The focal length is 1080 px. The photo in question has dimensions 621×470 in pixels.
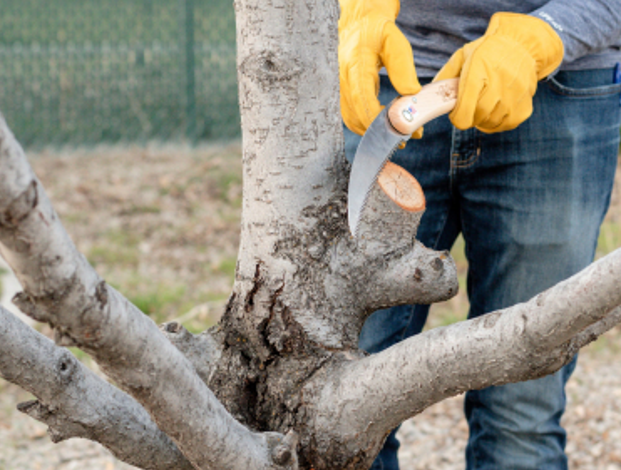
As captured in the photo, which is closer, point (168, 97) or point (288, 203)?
point (288, 203)

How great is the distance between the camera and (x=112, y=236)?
18.5ft

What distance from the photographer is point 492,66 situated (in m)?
1.59

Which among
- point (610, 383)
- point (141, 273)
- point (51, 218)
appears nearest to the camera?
point (51, 218)

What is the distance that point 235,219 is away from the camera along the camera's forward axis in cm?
596

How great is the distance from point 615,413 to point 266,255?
2441 mm

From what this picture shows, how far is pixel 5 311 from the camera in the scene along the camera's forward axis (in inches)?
50.5

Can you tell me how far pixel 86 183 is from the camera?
6524mm

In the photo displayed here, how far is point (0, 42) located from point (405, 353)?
19.3 ft

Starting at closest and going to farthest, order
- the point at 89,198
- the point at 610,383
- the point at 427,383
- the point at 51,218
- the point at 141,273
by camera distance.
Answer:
the point at 51,218 → the point at 427,383 → the point at 610,383 → the point at 141,273 → the point at 89,198

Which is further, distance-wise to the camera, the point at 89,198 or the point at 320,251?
the point at 89,198

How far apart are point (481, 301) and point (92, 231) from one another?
4.00 m

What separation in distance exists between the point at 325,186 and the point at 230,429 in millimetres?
413

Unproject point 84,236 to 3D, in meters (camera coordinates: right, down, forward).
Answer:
(-1.16, 0.01, 5.61)

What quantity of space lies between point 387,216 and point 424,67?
53 centimetres

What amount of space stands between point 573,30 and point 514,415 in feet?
2.17

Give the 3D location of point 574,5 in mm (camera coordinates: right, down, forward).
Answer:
(431, -373, 1752)

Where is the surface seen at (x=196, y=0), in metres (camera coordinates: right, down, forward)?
(-0.75, -1.56, 7.24)

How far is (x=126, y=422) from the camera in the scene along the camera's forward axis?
139cm

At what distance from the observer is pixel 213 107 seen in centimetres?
735

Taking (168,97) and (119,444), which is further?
(168,97)

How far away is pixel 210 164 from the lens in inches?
272

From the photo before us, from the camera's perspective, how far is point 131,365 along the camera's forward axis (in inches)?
45.1
